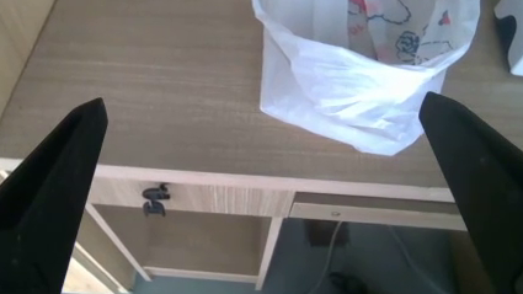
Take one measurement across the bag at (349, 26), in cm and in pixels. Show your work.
True size ≈ 19.0 cm
Opposite edges: (265, 26), (475, 26)
Size in pixels = 475 − 265 = 210 px
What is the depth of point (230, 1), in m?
0.513
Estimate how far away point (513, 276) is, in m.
0.088
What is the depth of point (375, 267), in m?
0.994
